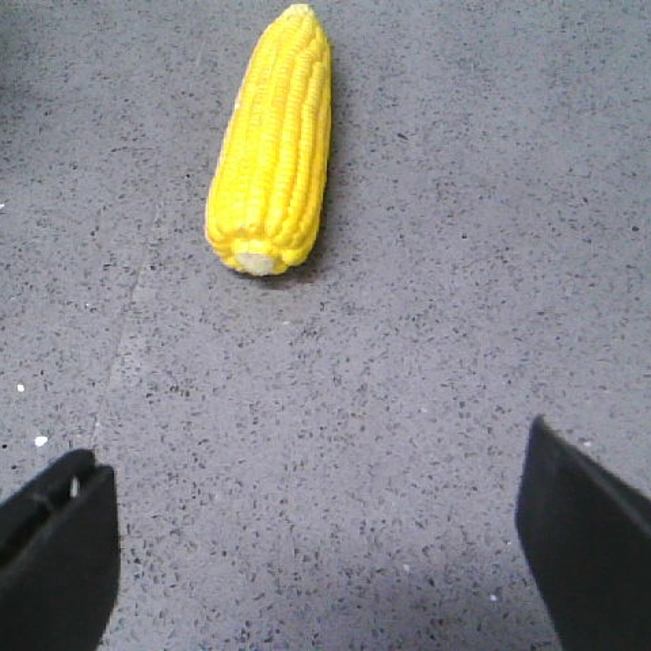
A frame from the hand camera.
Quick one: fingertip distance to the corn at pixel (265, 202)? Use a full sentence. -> The gap between the jaw tips and the corn is about 18.6 cm.
